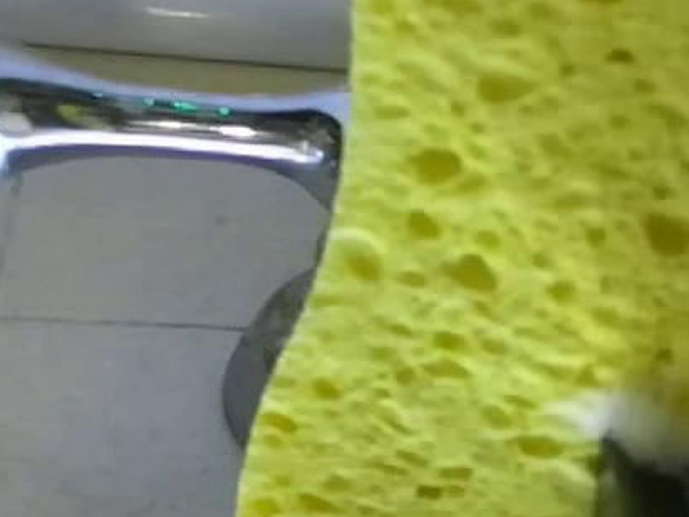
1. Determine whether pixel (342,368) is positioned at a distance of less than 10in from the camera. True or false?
True
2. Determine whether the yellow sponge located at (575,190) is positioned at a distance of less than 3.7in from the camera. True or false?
False
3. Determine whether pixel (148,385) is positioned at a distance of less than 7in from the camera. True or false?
False
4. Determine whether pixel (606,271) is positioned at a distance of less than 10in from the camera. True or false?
True
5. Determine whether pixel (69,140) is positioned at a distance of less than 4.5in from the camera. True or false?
False
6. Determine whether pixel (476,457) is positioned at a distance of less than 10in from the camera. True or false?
True
